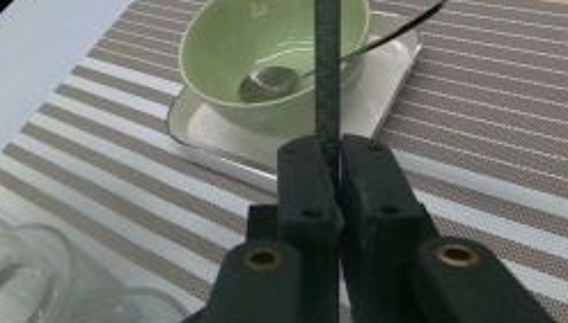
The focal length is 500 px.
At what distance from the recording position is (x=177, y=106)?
1.186ft

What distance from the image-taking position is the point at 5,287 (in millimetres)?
258

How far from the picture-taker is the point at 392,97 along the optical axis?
1.033 feet

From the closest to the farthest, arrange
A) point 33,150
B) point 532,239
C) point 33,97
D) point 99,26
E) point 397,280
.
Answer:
1. point 397,280
2. point 532,239
3. point 33,150
4. point 33,97
5. point 99,26

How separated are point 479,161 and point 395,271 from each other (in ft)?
0.771

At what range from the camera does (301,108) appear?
280 millimetres

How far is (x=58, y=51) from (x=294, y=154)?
43.4 centimetres

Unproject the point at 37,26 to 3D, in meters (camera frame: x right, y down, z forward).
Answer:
(-0.252, -0.139, 0.503)

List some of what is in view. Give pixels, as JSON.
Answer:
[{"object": "single black chopstick", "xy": [326, 12]}]

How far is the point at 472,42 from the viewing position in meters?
0.344

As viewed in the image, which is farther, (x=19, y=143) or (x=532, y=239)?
(x=19, y=143)

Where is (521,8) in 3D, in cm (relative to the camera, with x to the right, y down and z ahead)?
(16.9, -11.0, 35.0)

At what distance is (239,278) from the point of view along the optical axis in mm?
68

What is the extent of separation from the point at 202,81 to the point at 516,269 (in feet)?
0.707

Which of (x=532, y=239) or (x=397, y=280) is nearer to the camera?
(x=397, y=280)

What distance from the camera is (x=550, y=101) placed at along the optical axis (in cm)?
30.3

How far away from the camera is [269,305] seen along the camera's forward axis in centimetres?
6.2
